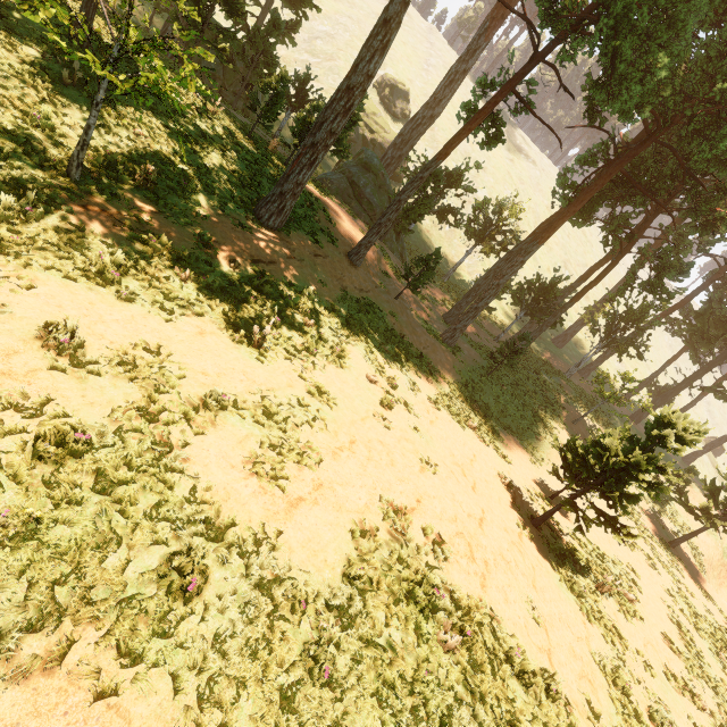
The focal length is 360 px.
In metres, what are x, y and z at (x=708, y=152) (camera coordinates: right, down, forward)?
(14.09, -8.61, 14.85)

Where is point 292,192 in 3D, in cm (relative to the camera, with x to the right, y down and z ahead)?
(-278, -670, 1424)

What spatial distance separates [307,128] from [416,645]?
22.7 meters

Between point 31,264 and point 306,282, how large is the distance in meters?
8.39

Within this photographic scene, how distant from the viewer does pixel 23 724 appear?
2973 mm

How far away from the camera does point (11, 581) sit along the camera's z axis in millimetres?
3531

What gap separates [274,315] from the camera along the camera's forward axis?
10922 mm

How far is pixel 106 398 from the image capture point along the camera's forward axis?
570 cm

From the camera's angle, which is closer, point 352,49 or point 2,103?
point 2,103

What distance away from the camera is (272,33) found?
75.7 feet

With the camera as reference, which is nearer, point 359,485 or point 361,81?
point 359,485

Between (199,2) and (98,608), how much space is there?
76.9 feet

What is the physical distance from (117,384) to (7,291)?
2527mm

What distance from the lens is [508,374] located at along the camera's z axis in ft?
86.9

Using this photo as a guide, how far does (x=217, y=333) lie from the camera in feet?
29.6

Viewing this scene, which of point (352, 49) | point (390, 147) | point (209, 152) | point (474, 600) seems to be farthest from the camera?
point (352, 49)

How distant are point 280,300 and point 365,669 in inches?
393

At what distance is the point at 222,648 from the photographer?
4117mm

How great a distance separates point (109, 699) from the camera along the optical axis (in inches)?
132

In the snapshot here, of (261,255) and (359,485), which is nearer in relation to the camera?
(359,485)

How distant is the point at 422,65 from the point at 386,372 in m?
68.7

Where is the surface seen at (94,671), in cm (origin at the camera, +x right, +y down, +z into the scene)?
(-250, 287, 339)

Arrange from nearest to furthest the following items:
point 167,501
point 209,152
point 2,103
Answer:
1. point 167,501
2. point 2,103
3. point 209,152
